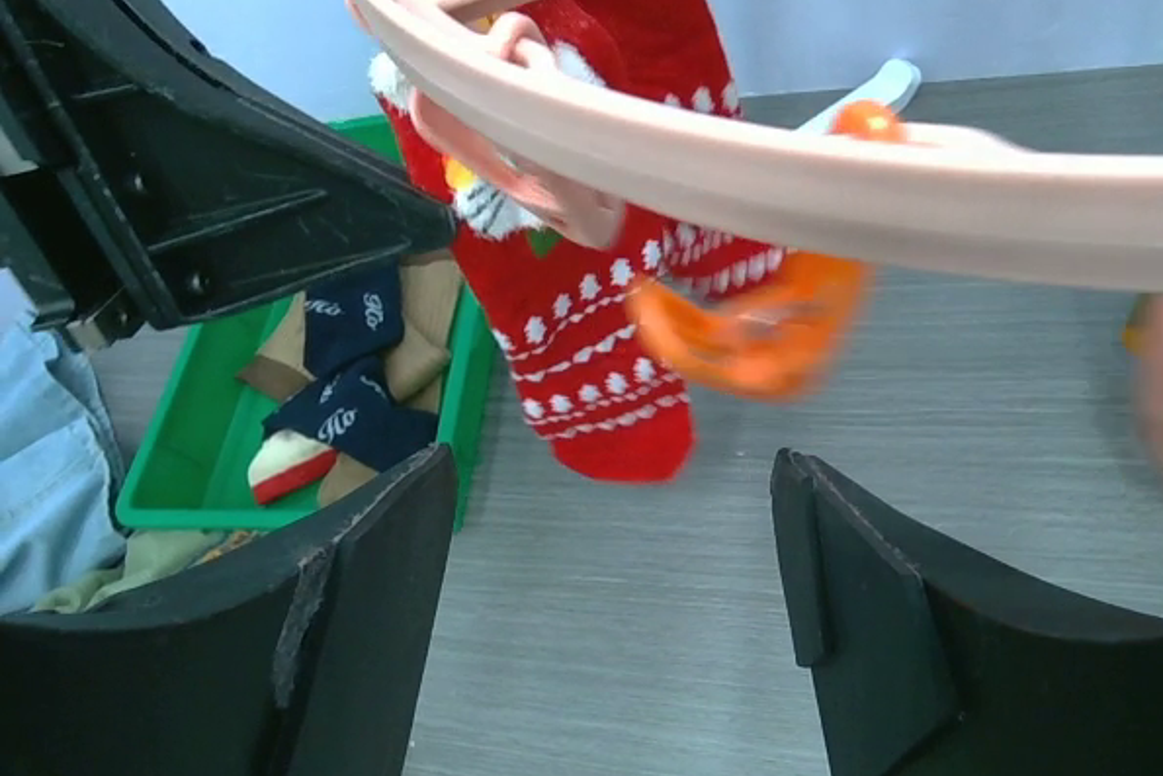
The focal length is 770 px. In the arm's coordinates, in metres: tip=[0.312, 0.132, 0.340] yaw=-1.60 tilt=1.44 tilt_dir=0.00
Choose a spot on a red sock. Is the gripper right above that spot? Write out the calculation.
Red sock: at (575, 350)
Going straight down, the gripper lands at: (776, 719)
Offset right in the image ≈ -0.048 m
Offset up in the image ≈ 0.109 m
Image right, in the arm's axes = (cos(yaw), sin(yaw)) = (cos(-1.60), sin(-1.60)) = (-0.029, -1.000)
Image up, in the arm's axes = (-sin(yaw), cos(yaw)) = (1.000, -0.029)
Move = offset right · image right + offset up · image up = -0.048 · (-0.029, -1.000) + 0.109 · (1.000, -0.029) = (0.110, 0.045) m
New position = tip + move = (0.312, 0.132) + (0.110, 0.045) = (0.422, 0.177) m
Length of the move = √(0.110² + 0.045²) = 0.119 m
Lined up (within 0.02 m)? 0.119 ≥ 0.02, so no
